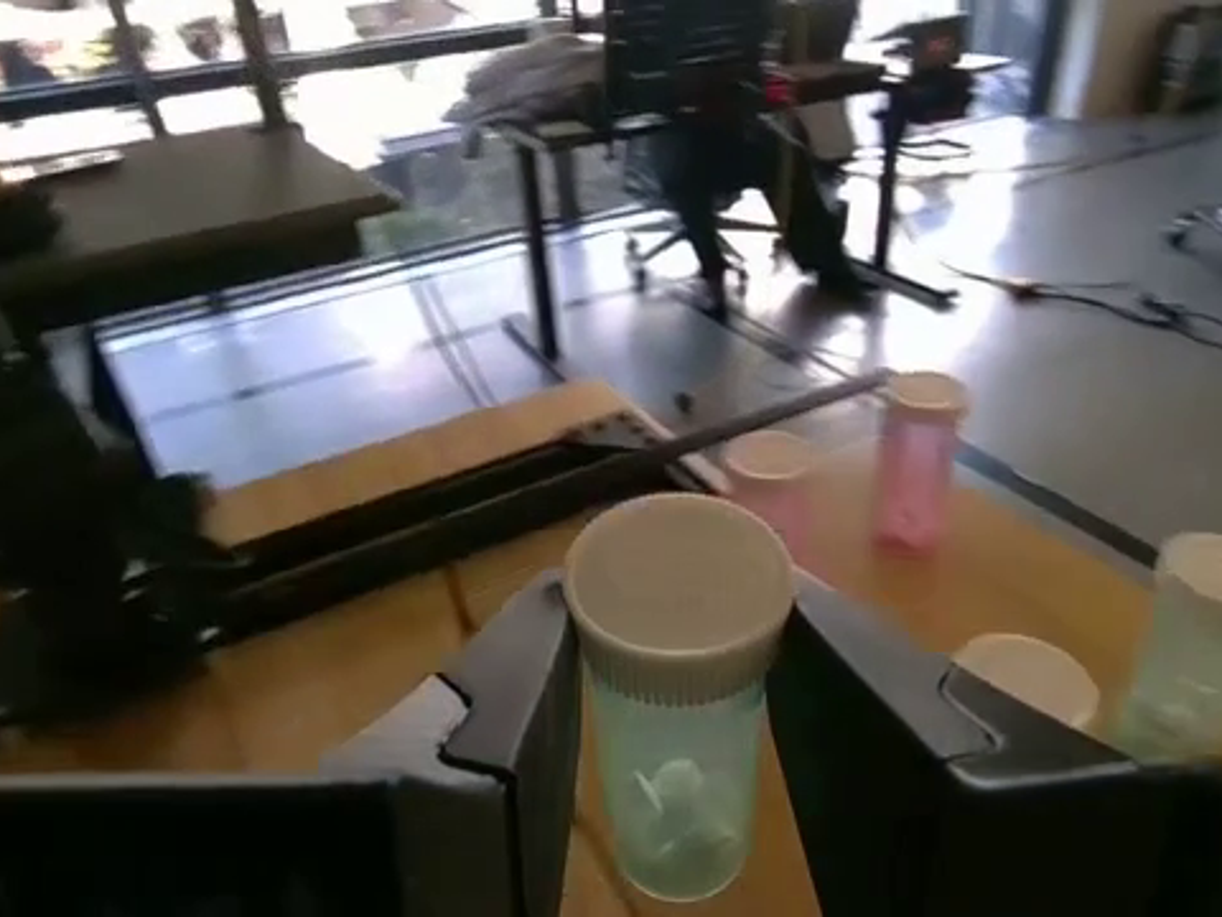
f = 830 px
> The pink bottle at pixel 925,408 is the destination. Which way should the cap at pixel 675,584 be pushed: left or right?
Right.
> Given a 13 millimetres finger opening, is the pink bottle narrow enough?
No.
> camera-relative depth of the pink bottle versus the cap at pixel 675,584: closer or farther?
Farther.
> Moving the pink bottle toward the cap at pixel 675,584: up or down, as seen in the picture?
Down.
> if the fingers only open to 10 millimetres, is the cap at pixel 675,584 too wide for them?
Yes.
